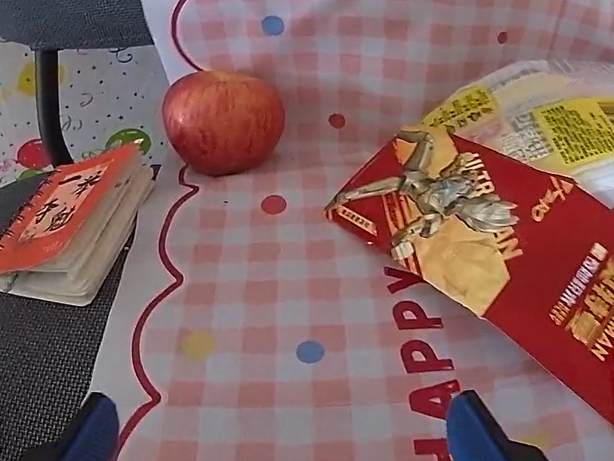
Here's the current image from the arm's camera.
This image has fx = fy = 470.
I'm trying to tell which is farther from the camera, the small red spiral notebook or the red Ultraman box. the small red spiral notebook
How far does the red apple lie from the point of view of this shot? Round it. 11 inches
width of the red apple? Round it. 3 inches
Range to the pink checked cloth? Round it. 10 inches
